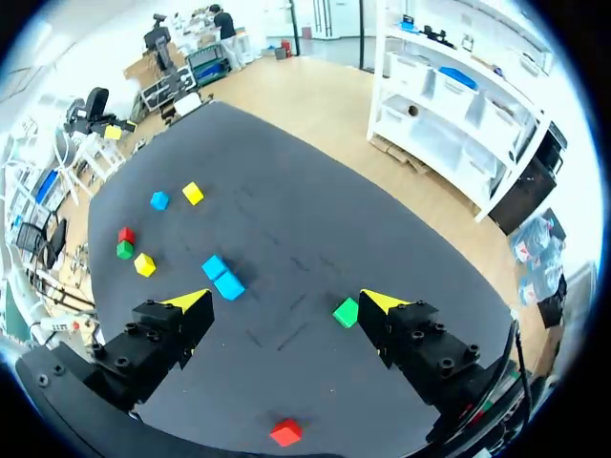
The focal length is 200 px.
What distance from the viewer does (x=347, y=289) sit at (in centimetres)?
28.1

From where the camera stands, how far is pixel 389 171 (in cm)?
130.4

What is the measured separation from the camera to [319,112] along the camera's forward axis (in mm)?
1754

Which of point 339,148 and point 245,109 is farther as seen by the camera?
point 245,109

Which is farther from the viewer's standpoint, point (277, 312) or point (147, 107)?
point (147, 107)

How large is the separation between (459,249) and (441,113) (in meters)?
0.84

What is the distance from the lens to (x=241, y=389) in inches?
8.44

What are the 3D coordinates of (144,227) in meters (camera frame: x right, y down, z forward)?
(-0.354, 0.013, 0.389)

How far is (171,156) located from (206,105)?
12.20 inches

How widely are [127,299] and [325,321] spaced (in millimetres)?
403

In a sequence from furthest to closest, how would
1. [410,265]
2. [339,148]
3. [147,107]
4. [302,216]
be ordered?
1. [147,107]
2. [339,148]
3. [302,216]
4. [410,265]

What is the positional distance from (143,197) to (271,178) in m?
0.36

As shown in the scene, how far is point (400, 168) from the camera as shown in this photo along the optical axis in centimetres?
130.3

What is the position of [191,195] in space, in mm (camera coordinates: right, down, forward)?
(-211, -57, 382)

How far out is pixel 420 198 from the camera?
115.5 centimetres

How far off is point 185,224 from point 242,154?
8.48 inches

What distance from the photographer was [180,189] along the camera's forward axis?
43.1 centimetres

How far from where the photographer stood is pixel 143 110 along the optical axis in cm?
247.9

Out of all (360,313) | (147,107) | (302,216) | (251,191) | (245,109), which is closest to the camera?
(360,313)

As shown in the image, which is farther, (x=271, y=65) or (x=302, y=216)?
(x=271, y=65)

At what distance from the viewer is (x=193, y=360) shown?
0.24 meters

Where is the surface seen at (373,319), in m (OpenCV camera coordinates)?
(0.040, 0.048, 0.086)

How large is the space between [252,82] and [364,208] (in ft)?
9.50
